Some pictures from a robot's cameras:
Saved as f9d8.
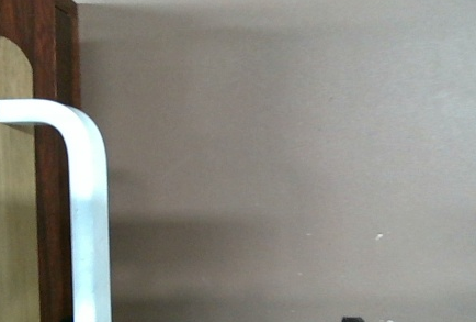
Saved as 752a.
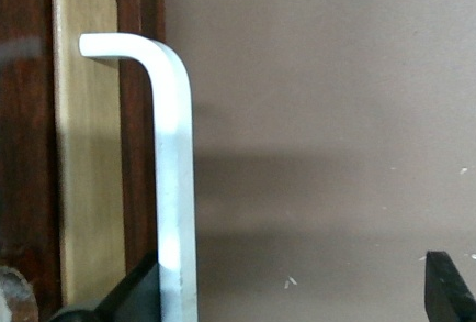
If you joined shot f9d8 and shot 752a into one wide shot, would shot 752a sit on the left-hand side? yes
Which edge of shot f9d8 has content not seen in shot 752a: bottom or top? top
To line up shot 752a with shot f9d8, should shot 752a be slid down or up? down
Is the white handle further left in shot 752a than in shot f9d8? no
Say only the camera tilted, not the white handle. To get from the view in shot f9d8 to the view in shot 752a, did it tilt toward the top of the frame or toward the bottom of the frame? toward the bottom of the frame
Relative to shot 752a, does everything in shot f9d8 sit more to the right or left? left
